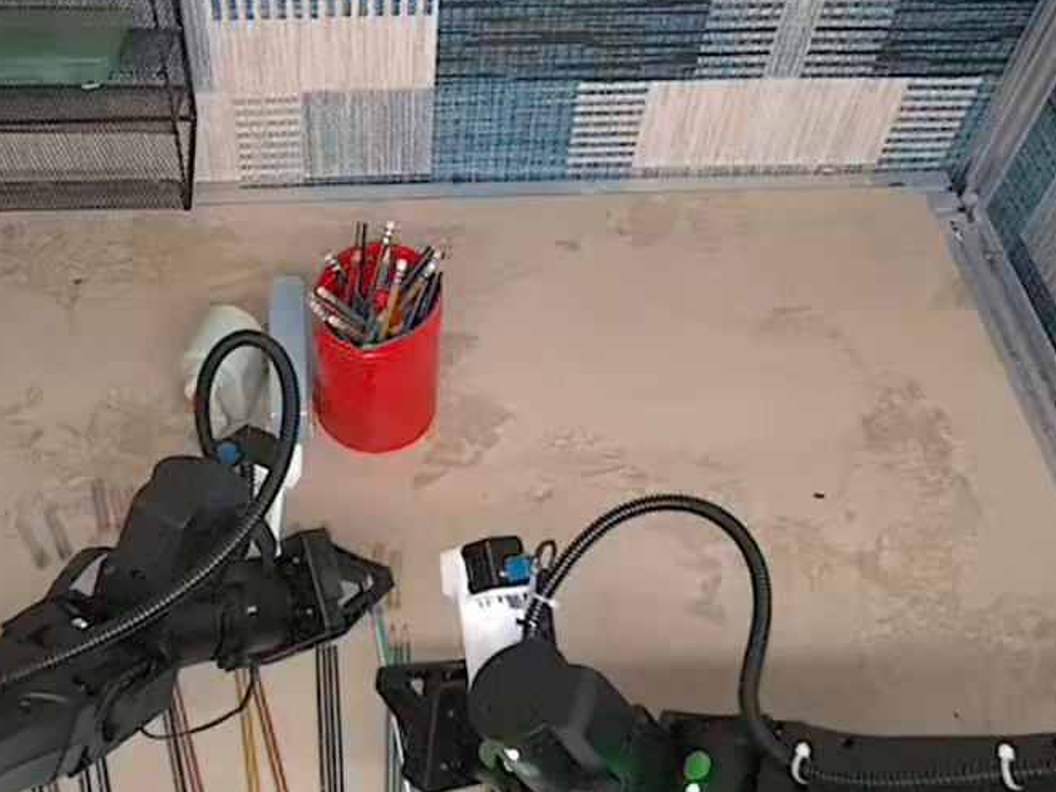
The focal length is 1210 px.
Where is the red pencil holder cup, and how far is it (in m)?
(376, 304), 0.964 m
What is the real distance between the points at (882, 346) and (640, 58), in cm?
34.8
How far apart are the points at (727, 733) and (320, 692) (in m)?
0.363
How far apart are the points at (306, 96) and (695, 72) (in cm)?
37.9
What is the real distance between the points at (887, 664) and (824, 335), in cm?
31.7
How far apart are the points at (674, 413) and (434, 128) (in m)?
0.372
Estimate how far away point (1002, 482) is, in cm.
102.3
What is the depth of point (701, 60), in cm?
116.9
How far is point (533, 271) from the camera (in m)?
1.165
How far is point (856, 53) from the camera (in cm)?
116.1
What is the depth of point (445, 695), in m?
0.705
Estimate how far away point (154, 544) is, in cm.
66.1
